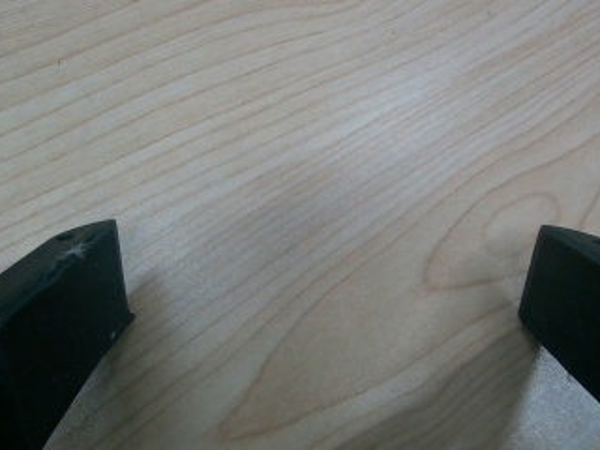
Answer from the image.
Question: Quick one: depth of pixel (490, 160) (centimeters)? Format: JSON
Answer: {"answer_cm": 11.5}

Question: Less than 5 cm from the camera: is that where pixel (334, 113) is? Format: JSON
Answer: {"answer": false}

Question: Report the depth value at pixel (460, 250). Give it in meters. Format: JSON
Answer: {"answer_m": 0.103}

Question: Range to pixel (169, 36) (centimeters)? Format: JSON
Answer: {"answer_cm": 13.1}

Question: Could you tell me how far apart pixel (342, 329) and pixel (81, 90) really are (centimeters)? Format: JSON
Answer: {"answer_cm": 10.4}

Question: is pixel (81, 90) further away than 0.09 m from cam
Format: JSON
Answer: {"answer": true}

